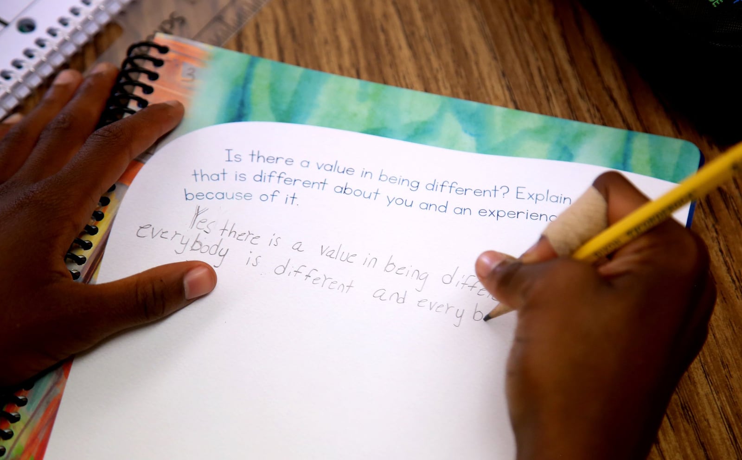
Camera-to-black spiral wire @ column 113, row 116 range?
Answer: Approximately 22.9 cm
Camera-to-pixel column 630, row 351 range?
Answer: Approximately 16.1 cm
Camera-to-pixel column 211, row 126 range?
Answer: Approximately 22.5 cm
